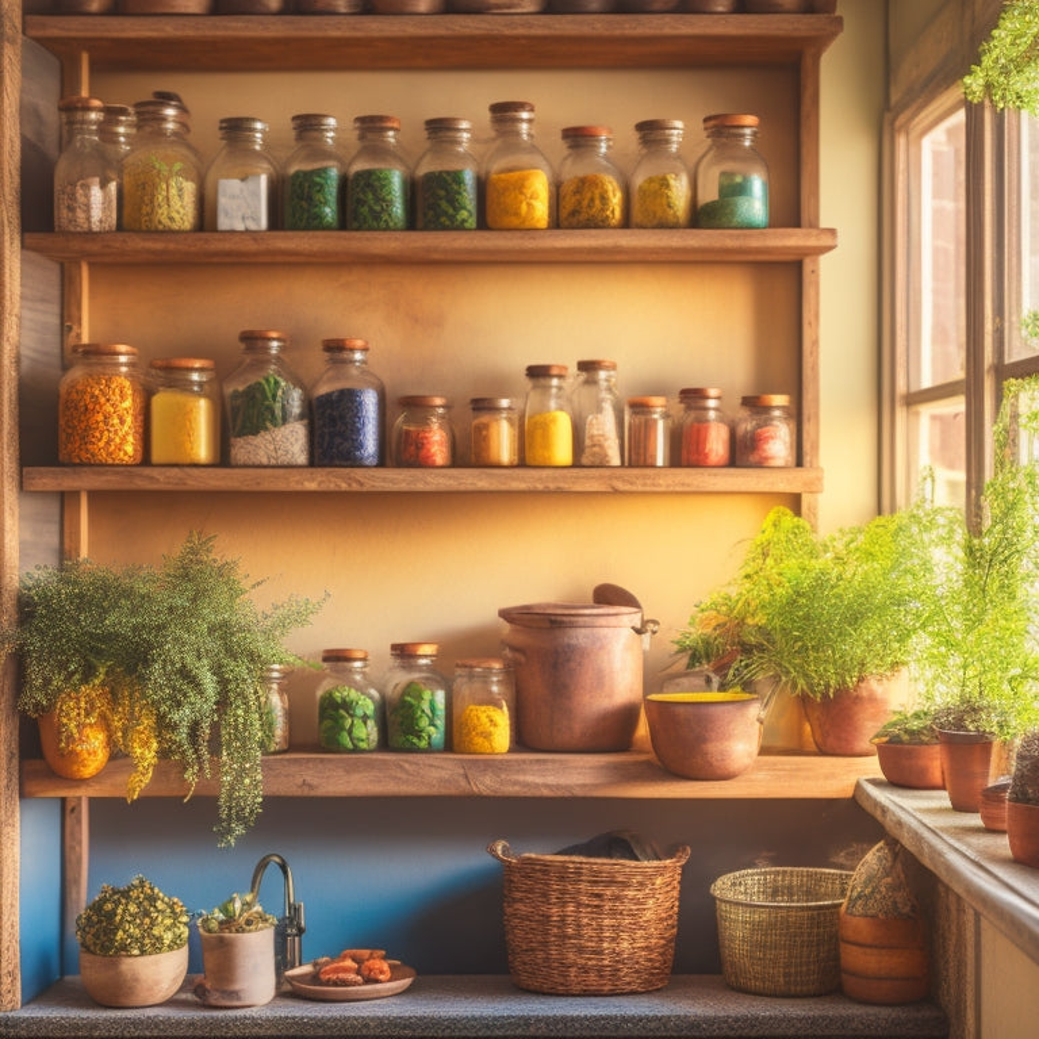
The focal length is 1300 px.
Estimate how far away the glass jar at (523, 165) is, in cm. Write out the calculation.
Endpoints: (518, 101), (518, 230)
Actual size: about 25.9 cm
Size in the image = 230 - 101 = 129 px
Depth = focal length * actual size / size in the image = 1300 * 25.9 / 129 = 261.0 cm
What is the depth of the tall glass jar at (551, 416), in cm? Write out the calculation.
Endpoints: (548, 364), (547, 467)
Actual size: about 20.7 cm
Size in the image = sqrt((548 - 547)^2 + (467 - 364)^2) = 103 px
Depth = focal length * actual size / size in the image = 1300 * 20.7 / 103 = 261.3 cm
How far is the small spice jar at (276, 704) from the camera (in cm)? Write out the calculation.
Endpoints: (278, 665), (277, 753)
Actual size: about 17.6 cm
Size in the image = sqrt((278 - 277)^2 + (753 - 665)^2) = 88 px
Depth = focal length * actual size / size in the image = 1300 * 17.6 / 88 = 260.0 cm
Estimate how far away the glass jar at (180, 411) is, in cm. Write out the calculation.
Endpoints: (184, 357), (184, 465)
Actual size: about 21.6 cm
Size in the image = 465 - 357 = 108 px
Depth = focal length * actual size / size in the image = 1300 * 21.6 / 108 = 260.0 cm
